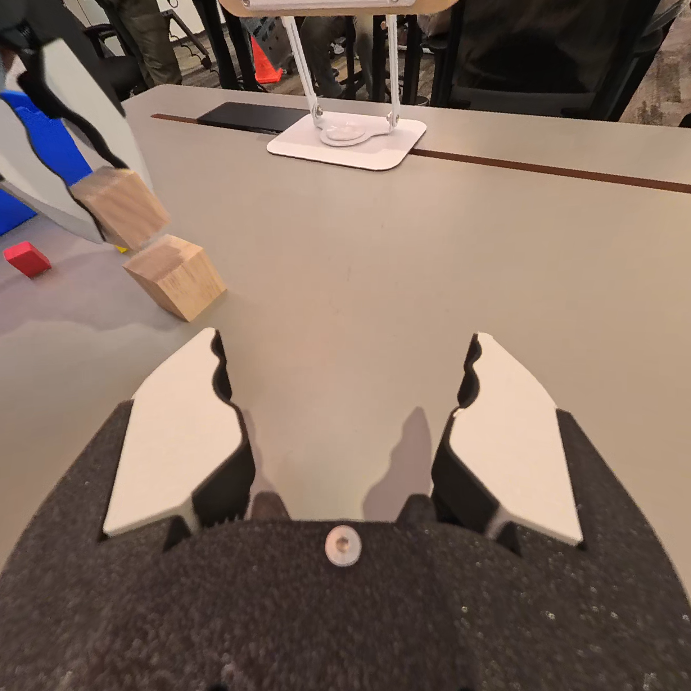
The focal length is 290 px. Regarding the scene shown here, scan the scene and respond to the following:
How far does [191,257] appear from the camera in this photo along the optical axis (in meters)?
0.250

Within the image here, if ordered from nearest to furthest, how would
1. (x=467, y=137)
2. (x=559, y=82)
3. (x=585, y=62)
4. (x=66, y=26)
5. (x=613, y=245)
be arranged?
(x=66, y=26) → (x=613, y=245) → (x=467, y=137) → (x=585, y=62) → (x=559, y=82)

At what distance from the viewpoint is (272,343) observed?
25.4 centimetres

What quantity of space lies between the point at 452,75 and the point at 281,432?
1206mm

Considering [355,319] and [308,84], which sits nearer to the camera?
[355,319]

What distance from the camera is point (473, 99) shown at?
928mm

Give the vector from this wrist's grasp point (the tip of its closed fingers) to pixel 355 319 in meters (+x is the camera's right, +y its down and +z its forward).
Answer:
(0.009, -0.014, 0.117)

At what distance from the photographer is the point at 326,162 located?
42.6cm

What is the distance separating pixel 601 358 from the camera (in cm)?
22.0

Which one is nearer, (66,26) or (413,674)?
(413,674)

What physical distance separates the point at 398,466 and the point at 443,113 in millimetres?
578

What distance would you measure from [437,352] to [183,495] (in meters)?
0.208

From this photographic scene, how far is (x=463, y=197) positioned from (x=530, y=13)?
2.729ft

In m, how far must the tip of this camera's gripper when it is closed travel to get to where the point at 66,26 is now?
0.237

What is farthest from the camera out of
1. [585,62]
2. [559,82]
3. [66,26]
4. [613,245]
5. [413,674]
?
[559,82]

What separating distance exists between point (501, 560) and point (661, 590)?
2.7 cm

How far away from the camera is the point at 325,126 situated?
19.10 inches

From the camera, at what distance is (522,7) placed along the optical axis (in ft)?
2.404

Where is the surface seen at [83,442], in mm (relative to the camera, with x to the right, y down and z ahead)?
(-196, 72, 217)

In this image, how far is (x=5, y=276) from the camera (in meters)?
0.339

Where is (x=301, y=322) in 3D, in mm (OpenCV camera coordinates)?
(-41, -21, 265)

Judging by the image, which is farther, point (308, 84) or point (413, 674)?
point (308, 84)

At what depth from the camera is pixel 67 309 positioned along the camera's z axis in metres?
0.300

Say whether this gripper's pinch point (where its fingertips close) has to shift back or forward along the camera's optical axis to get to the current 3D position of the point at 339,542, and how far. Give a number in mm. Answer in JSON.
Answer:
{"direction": "back", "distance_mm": 92}

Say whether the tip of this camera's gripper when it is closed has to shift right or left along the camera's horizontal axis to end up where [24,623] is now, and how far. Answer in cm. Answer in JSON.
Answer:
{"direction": "left", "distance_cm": 4.8}

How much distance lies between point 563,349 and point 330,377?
184 mm

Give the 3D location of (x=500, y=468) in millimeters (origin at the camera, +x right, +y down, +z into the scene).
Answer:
(36, 28, 66)
